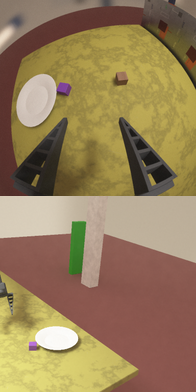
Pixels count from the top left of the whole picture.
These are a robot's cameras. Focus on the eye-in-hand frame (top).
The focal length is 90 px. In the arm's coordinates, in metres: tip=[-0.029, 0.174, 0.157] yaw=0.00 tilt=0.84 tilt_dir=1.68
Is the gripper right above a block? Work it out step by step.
Block: pixel (121, 78)
Going straight down, the gripper lands at: (98, 126)
Offset right in the picture ≈ 0.063 m
Offset up in the picture ≈ 0.112 m
Picture right, in the arm's axes = (cos(yaw), sin(yaw)) = (cos(0.00), sin(0.00)) = (1.000, 0.000)
Picture up, in the arm's axes = (-sin(yaw), cos(yaw)) = (0.000, 1.000)
Move = offset right * picture right + offset up * picture up = 0.063 * (1.000, 0.000) + 0.112 * (0.000, 1.000) = (0.063, 0.112) m
Target = tip + move = (-0.029, 0.174) + (0.063, 0.112) = (0.034, 0.286) m
Length of the move = sqrt(0.063^2 + 0.112^2) = 0.129 m
Lined up (within 0.02 m)? 0.129 >= 0.02, so no
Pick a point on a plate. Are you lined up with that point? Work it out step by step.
Plate: pixel (36, 100)
Going straight down, the gripper lands at: (98, 126)
Offset right in the picture ≈ -0.199 m
Offset up in the picture ≈ 0.073 m
Picture right, in the arm's axes = (cos(yaw), sin(yaw)) = (cos(0.00), sin(0.00)) = (1.000, 0.000)
Picture up, in the arm's axes = (-sin(yaw), cos(yaw)) = (0.000, 1.000)
Move = offset right * picture right + offset up * picture up = -0.199 * (1.000, 0.000) + 0.073 * (0.000, 1.000) = (-0.199, 0.073) m
Target = tip + move = (-0.029, 0.174) + (-0.199, 0.073) = (-0.228, 0.247) m
Length of the move = sqrt((-0.199)^2 + 0.073^2) = 0.212 m
Lined up (within 0.02 m)? 0.212 >= 0.02, so no
